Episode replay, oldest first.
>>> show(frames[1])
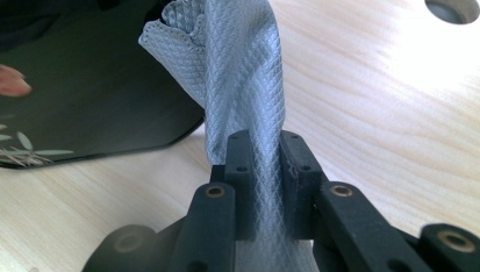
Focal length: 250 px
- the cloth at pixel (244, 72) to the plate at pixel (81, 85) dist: 3.0 inches.
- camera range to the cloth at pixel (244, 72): 4.1 inches.
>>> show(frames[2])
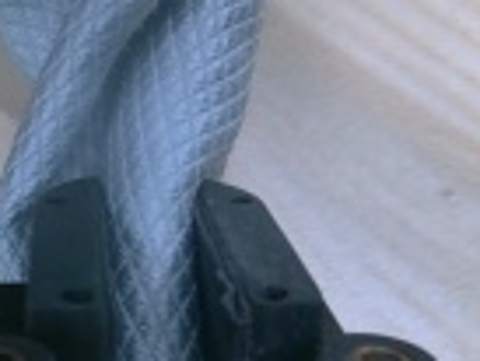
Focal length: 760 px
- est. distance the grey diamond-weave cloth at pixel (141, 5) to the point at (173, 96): 0.5 inches.
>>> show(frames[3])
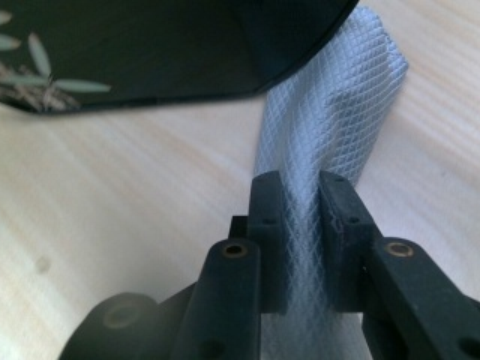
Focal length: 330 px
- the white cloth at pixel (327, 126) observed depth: 3.7 inches.
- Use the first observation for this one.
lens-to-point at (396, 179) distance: 6.9 inches.
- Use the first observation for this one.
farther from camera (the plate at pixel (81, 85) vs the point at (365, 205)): The plate at pixel (81, 85).
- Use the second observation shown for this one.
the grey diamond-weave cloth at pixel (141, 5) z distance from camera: 3.8 inches.
